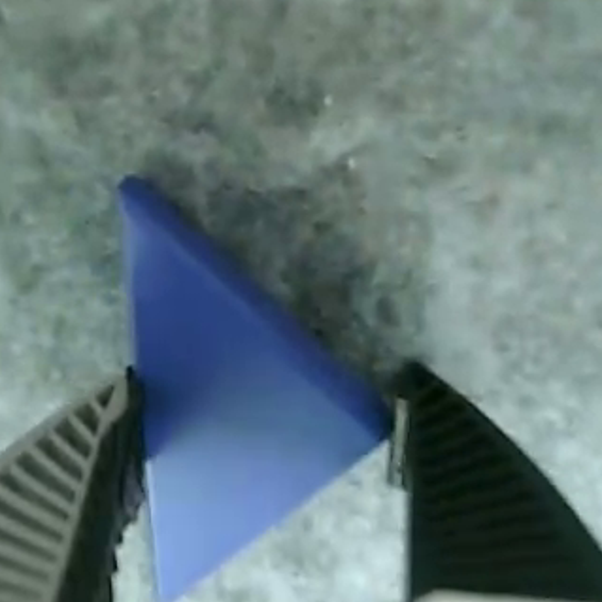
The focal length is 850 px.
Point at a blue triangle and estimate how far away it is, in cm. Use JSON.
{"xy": [257, 419], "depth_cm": 11.4}
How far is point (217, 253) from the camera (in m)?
0.115
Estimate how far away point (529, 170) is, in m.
0.112
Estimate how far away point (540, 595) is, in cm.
7.6
